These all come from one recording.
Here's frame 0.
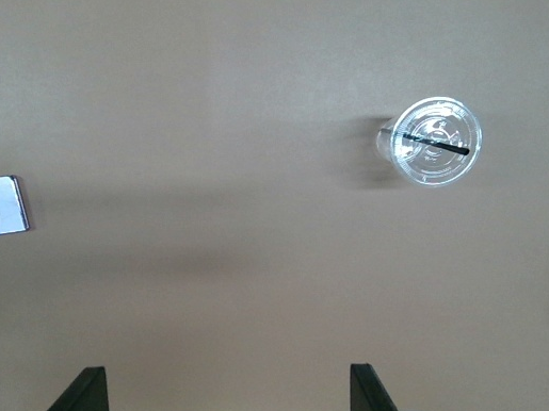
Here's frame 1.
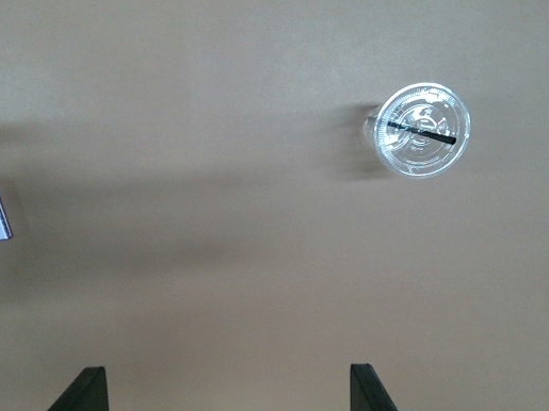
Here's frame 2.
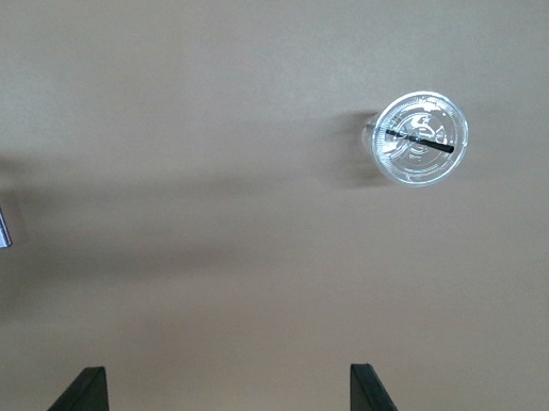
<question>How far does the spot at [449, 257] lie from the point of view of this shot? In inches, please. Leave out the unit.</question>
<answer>23.6</answer>
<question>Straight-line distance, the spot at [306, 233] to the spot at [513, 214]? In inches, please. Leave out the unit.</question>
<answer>11.4</answer>
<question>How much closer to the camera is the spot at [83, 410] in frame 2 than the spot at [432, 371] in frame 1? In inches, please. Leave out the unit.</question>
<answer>20.4</answer>
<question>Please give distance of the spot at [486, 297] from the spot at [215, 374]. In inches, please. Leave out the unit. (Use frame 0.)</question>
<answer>17.3</answer>
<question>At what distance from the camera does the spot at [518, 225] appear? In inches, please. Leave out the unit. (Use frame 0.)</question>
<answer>24.1</answer>
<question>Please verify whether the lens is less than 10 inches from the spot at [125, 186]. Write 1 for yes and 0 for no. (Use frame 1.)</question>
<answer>0</answer>
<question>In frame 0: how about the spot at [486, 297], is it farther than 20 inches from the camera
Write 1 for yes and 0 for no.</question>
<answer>1</answer>
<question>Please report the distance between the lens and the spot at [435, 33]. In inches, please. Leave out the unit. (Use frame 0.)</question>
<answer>22.3</answer>
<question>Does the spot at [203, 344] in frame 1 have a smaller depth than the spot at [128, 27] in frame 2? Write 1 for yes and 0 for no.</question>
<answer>0</answer>
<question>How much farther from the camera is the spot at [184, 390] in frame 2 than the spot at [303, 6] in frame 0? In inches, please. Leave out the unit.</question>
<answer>3.4</answer>
